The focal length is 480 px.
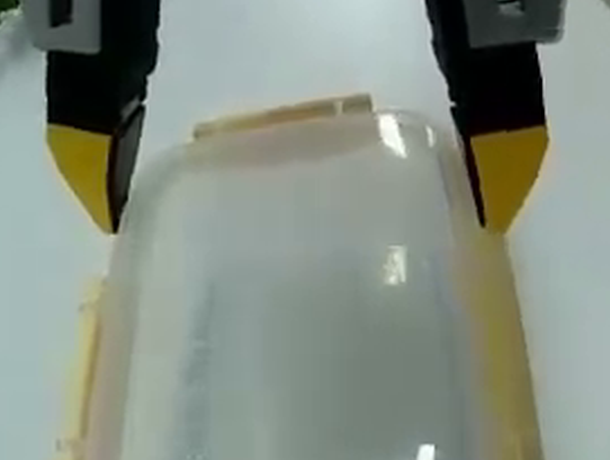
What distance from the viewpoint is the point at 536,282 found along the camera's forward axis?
18.2cm

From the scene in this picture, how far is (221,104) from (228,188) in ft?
0.476

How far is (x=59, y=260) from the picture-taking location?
0.861ft

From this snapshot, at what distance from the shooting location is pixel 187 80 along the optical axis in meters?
0.341

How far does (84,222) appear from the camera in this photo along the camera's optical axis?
27.6cm

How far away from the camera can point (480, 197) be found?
126 mm

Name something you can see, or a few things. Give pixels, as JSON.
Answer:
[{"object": "clear plastic container", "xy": [293, 422]}]

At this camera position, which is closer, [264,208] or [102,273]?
[264,208]

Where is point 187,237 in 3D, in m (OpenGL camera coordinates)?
(-0.043, -0.002, -0.173)

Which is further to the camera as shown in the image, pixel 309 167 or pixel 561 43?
pixel 561 43

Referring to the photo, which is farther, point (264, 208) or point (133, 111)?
point (264, 208)

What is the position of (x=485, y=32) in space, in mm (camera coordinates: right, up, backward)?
(38, 46, -95)

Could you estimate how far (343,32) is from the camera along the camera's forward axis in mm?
330

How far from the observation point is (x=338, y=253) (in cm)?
16.4

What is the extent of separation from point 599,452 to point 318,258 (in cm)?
12.6

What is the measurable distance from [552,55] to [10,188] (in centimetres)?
40.7

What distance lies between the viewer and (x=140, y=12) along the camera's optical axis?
0.106 metres

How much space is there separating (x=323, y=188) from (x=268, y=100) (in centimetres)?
13.9
